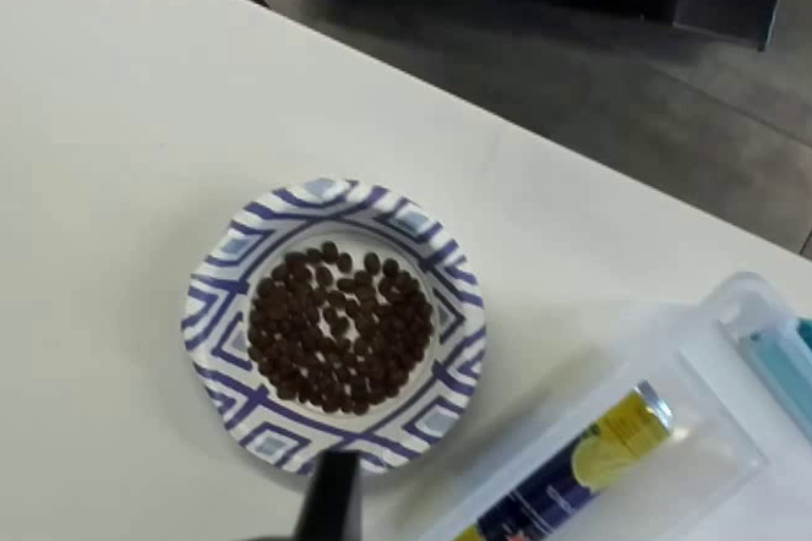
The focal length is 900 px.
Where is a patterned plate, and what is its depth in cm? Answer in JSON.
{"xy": [355, 214], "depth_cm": 44.7}
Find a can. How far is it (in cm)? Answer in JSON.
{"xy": [627, 432], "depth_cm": 43.5}
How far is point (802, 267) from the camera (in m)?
0.481
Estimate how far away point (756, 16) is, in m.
1.154
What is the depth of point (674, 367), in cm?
49.0
